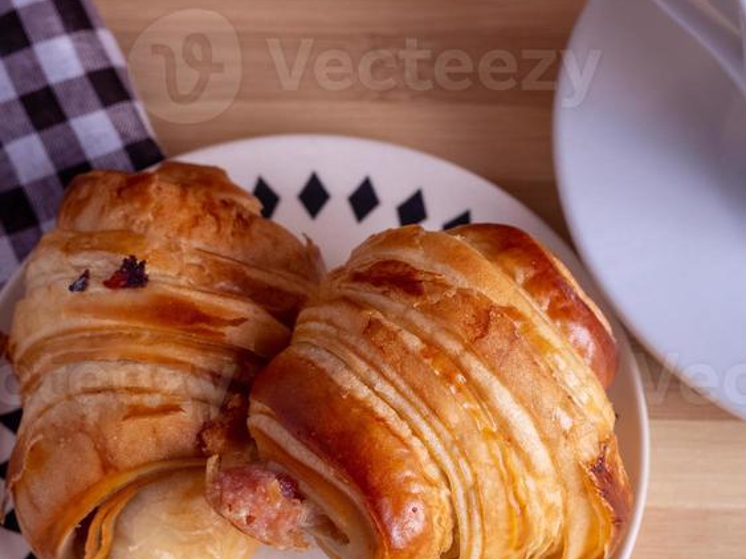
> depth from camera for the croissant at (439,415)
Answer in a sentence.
The range from the camera to the croissant at (439,415) is 17.7 in.
